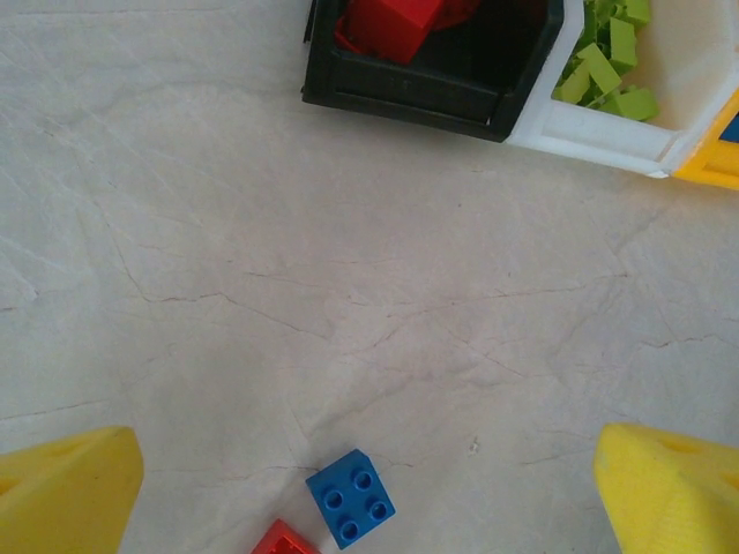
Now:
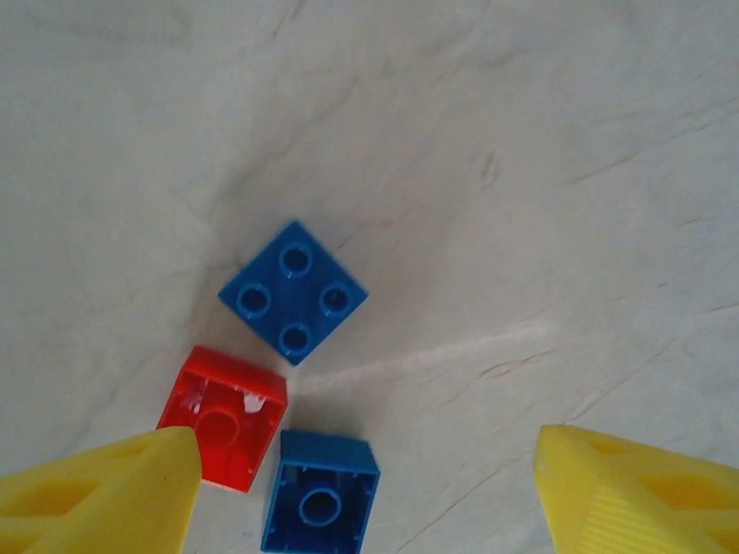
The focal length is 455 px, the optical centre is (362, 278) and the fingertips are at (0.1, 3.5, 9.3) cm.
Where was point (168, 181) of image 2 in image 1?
[294, 410]
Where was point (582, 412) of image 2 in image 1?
out of view
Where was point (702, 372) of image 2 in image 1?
out of view
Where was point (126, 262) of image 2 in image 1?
[253, 452]
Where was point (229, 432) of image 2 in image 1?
out of view
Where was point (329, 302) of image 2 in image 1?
[374, 511]
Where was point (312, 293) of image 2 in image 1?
[367, 503]
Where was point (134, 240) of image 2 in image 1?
[263, 440]
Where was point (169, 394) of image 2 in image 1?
[253, 548]
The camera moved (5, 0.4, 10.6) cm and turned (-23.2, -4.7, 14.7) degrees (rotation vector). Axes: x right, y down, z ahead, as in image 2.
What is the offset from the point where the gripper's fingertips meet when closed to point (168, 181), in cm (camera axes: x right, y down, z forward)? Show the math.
Match in image 1: (294, 410)
Lens distortion: small
Corrected for the turn = (294, 410) rotated by (23.2, 4.7, -14.7) degrees = (345, 231)
Shift in x = 345 - 168 = 177 px
Pixels from centre = 345 - 362 = -17 px
Depth = (focal length * move right - pixels from centre * move ahead) / shift = (455 * 5 - (-17) * 10.6) / 177 = (2275 - (-180.2)) / 177 = 2455.2 / 177 = 13.9 cm
Right of the camera = (x - centre x) * depth / focal length = (168 - 362) * 13.9 / 455 = -5.9 cm
Down from the camera = (y - centre y) * depth / focal length = (181 - 278) * 13.9 / 455 = -3.0 cm
From the fingertips = (right, down, depth) - fingertips = (-5.9, -3.0, 13.9) - (0.1, 3.5, 9.3) = (-6.0, -6.5, 4.6) cm
Would the fingertips close on that exact spot? no
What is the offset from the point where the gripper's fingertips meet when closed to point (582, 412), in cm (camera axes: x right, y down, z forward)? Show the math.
Match in image 1: out of view, so can't triangulate
Depth: about 17.9 cm
Right of the camera = (x - centre x) * depth / focal length = (582 - 362) * 17.9 / 455 = 8.7 cm
Down from the camera = (y - centre y) * depth / focal length = (412 - 278) * 17.9 / 455 = 5.3 cm
From the fingertips = (right, down, depth) - fingertips = (8.7, 5.3, 17.9) - (0.1, 3.5, 9.3) = (8.6, 1.8, 8.6) cm
Would the fingertips close on that exact spot? no
